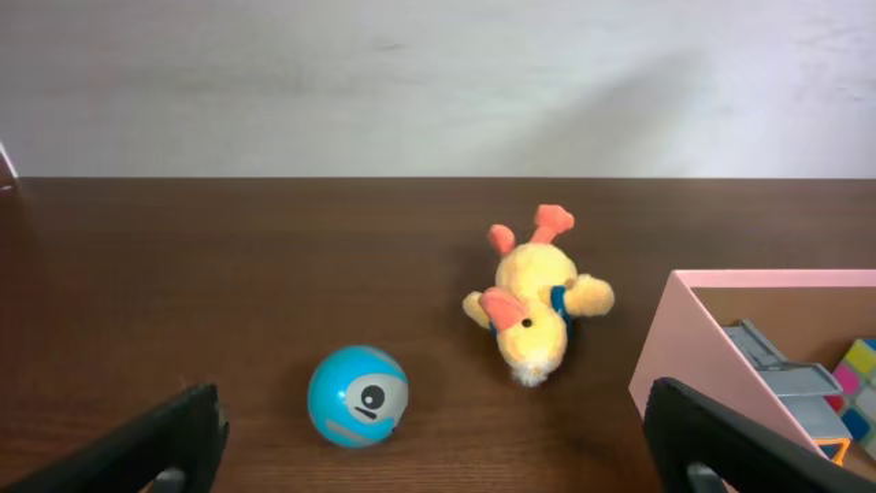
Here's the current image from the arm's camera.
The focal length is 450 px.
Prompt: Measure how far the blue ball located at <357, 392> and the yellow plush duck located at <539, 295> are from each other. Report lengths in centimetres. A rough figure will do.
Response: 15 centimetres.

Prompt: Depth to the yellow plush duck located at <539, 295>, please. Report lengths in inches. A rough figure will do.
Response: 13 inches.

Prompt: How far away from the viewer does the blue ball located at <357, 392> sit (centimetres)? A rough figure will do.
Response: 24 centimetres.

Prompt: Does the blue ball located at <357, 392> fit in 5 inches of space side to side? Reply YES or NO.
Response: YES.

